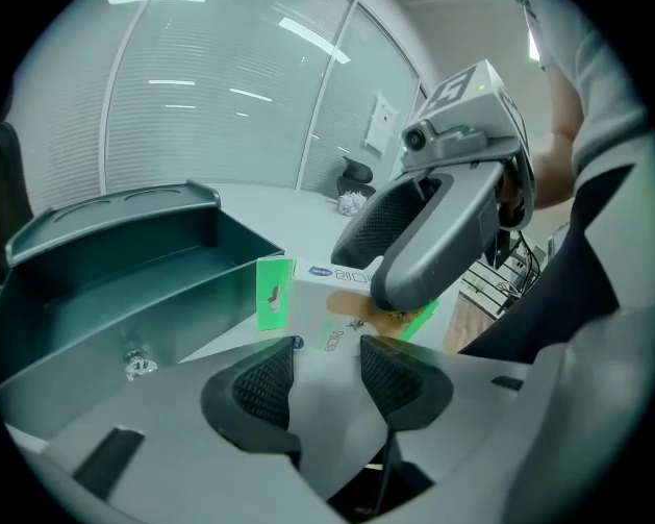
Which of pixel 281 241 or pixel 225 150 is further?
pixel 225 150

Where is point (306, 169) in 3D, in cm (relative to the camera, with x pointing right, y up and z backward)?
(-15.0, 67.4, -104.2)

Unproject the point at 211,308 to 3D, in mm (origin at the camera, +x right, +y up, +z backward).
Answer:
(-76, -31, -88)

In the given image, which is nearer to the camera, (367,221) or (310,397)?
(310,397)

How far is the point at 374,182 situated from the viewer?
5.363 feet

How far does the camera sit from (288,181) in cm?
100.8

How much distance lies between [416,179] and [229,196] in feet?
1.85

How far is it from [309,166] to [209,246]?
109.6cm

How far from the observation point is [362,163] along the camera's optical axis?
1.36 m

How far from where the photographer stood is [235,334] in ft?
0.36

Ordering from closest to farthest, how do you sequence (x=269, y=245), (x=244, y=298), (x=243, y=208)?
(x=244, y=298)
(x=269, y=245)
(x=243, y=208)

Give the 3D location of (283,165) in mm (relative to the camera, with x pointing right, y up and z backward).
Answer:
(-285, 635, -917)

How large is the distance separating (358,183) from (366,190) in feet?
0.33

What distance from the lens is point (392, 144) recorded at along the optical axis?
4.805ft

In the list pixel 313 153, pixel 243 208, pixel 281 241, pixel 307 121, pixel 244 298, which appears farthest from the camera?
pixel 313 153

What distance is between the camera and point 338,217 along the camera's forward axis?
585mm

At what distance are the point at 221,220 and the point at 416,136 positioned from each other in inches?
8.50

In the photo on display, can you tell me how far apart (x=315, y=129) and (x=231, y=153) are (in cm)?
58.4

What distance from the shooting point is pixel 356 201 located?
646 mm

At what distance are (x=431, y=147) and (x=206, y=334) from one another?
221mm

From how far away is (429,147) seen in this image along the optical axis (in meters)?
0.10

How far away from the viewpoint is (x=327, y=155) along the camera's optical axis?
1085 mm

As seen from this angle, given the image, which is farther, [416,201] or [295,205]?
[295,205]
